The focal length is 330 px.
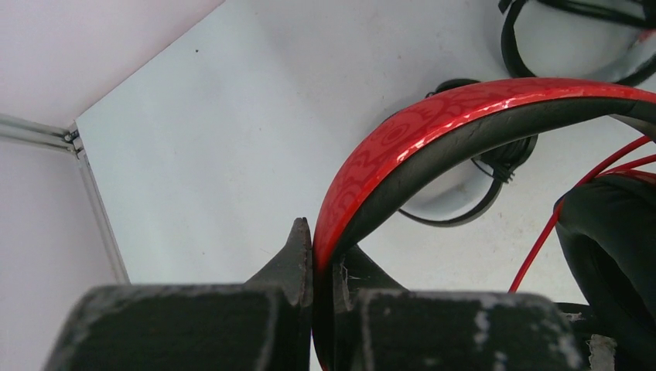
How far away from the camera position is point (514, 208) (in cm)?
38.0

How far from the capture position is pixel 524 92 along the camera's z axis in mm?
89

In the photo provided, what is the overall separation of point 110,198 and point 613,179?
0.642 metres

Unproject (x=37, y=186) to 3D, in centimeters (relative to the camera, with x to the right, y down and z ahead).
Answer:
(-48.5, 0.1, 54.5)

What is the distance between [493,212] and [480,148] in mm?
329

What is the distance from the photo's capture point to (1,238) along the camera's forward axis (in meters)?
0.465

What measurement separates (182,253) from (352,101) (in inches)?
13.23

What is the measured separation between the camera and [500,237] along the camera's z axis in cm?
38.1

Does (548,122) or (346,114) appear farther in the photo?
(346,114)

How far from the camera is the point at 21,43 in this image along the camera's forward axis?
17.75 inches

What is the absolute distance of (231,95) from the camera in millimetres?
505

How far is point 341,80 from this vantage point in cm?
45.6

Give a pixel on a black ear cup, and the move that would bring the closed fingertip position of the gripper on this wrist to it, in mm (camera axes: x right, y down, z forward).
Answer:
(611, 232), offset (102, -1, -32)

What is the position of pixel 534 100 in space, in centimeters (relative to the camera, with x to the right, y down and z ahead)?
(5.5, -2.3, 8.9)

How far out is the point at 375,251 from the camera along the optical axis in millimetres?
420

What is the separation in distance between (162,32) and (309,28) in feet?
0.809

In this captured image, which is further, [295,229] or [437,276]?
[437,276]

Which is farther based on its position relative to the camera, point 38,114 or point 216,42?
point 38,114
